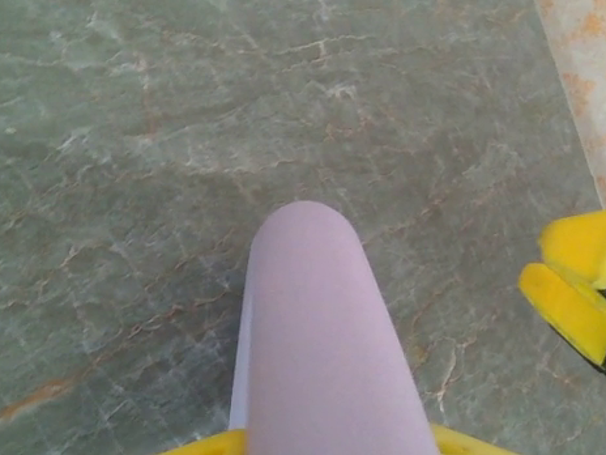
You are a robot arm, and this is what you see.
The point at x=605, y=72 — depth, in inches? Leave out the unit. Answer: 24.8
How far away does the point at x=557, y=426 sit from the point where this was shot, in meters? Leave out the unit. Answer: 0.353
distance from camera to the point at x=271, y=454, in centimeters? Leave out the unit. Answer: 6.6
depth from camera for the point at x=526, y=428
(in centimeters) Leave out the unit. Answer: 33.0
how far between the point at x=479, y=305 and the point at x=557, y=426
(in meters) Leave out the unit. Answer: 0.111
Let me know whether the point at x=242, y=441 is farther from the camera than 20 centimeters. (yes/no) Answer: no
